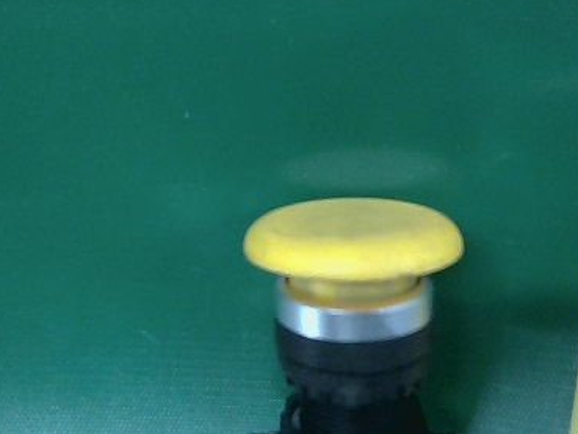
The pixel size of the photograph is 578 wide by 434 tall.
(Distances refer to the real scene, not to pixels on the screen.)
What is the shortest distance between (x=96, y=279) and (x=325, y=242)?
0.181ft

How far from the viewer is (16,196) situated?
0.496 ft

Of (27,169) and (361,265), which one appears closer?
(361,265)

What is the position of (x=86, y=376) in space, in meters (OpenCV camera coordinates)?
(-0.045, 0.036, 0.164)

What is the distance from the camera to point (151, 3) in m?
0.136

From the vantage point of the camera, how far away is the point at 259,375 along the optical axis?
0.159 metres

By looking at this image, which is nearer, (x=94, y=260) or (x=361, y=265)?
(x=361, y=265)

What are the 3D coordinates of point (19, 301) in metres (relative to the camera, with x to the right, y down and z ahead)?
(-0.059, 0.018, 0.159)

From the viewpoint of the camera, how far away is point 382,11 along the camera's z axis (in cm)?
13.2

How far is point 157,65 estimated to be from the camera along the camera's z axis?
0.458 feet

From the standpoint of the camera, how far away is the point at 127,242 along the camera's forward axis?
153mm

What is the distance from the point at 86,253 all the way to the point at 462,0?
0.091 m

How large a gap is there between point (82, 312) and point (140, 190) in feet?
0.105

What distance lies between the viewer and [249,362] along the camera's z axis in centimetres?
15.9

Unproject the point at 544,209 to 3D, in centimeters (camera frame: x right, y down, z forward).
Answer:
(5.0, -0.2, 14.2)

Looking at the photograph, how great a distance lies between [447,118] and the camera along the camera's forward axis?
0.452ft

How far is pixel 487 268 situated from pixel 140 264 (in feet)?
0.238

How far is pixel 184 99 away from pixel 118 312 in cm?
5.0

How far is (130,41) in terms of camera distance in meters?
0.138

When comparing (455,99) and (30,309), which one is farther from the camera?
(30,309)

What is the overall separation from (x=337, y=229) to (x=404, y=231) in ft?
0.041
